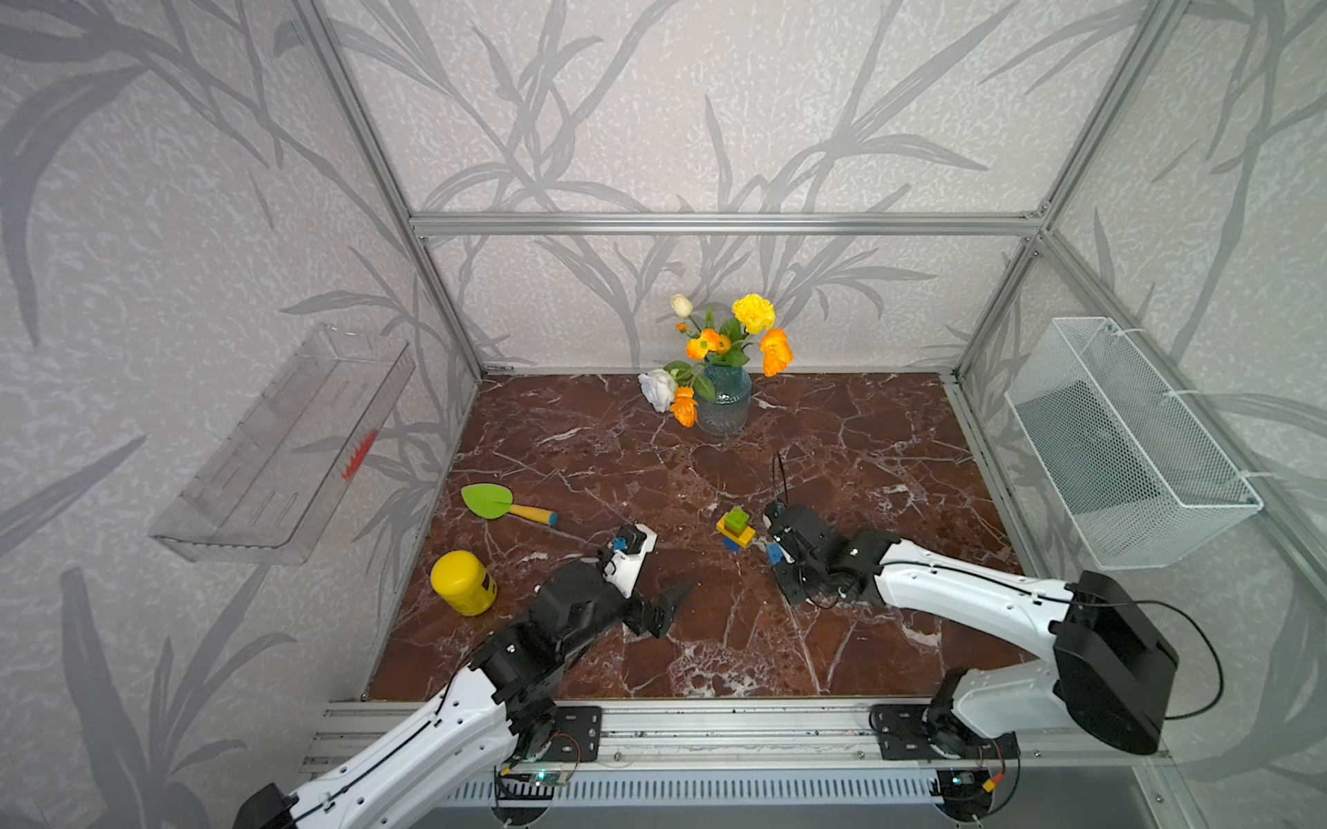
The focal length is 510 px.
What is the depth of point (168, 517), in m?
0.543
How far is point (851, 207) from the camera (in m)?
0.965
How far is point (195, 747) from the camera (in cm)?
58.1
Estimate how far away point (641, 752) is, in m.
0.739
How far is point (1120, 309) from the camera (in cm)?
80.6
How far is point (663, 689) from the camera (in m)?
0.793
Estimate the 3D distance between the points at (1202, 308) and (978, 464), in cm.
46.8
